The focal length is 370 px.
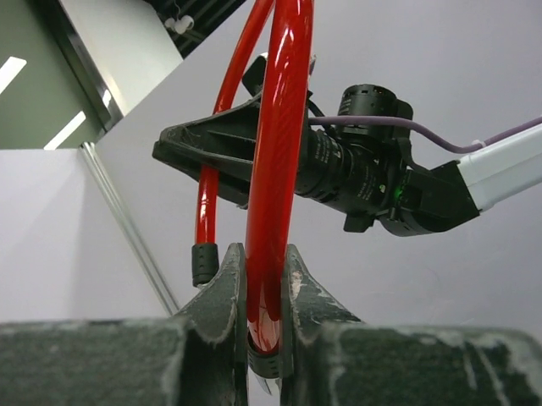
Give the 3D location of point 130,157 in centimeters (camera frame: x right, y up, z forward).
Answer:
(-36.4, 11.7, 95.0)

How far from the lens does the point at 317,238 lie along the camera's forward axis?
0.794 metres

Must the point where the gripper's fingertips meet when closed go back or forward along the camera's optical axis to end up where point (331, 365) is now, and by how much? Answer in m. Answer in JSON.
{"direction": "back", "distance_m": 0.117}

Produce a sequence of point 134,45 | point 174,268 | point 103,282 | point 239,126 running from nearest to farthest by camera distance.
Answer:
1. point 239,126
2. point 103,282
3. point 174,268
4. point 134,45

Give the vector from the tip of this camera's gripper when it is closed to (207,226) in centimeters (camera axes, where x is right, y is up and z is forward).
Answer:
(-4.1, 0.4, 9.5)

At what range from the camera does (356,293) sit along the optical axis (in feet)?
2.552

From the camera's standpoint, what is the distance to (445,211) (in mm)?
333

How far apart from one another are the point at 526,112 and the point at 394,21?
0.286 metres

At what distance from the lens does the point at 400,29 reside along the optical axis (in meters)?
0.683

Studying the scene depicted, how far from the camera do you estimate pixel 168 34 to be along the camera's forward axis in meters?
2.227

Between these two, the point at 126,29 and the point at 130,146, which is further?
the point at 126,29

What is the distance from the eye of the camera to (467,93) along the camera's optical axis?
655 millimetres

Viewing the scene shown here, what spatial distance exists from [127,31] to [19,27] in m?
0.481

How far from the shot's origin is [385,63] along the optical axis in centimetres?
70.0

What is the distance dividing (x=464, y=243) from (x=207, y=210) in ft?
1.981

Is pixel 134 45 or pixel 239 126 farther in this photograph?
pixel 134 45

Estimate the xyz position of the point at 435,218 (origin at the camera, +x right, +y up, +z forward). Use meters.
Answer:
(0.150, -0.014, 0.333)

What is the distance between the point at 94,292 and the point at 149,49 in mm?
1440

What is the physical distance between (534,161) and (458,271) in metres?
0.389

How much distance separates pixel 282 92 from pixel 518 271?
72.4cm

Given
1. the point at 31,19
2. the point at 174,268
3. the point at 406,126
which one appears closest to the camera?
the point at 406,126

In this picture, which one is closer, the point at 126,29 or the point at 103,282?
the point at 103,282

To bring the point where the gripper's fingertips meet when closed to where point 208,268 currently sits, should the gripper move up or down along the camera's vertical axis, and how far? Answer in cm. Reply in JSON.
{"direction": "down", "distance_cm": 2.3}

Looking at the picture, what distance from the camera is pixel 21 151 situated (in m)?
0.816

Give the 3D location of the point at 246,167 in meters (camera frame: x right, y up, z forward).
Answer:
(-0.018, 0.025, 0.260)

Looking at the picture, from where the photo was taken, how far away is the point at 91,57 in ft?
4.604

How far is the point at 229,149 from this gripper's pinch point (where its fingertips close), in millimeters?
137
